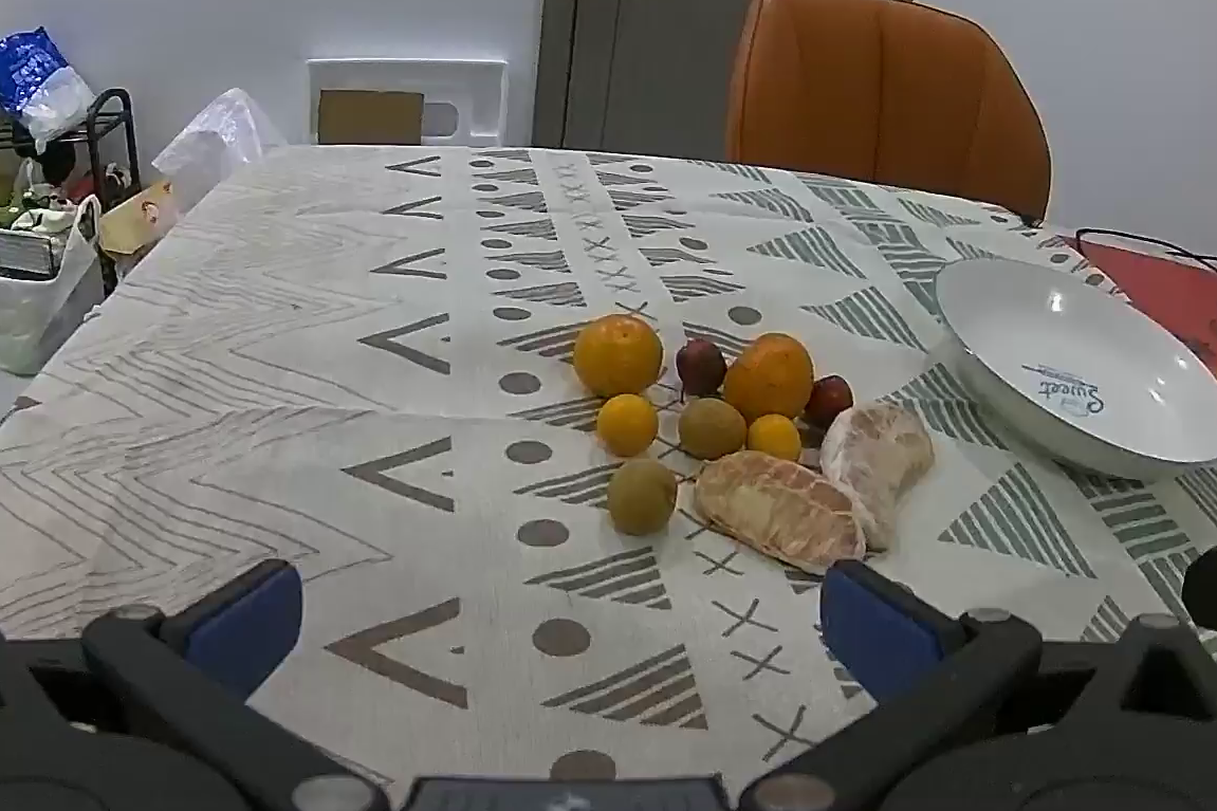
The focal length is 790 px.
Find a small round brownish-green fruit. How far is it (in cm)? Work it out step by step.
Position in the image: (640, 492)
Endpoints: (641, 457), (641, 535)
Apparent size = 535 - 457 = 78 px
Physical size ≈ 2.9 cm
Distance from the camera = focal length × physical size / apparent size = 790 × 2.9 / 78 = 29.4 cm
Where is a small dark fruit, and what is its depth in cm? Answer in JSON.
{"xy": [828, 395], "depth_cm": 34.8}
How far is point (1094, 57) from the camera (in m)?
1.084
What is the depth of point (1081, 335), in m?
0.439
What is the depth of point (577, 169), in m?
0.599
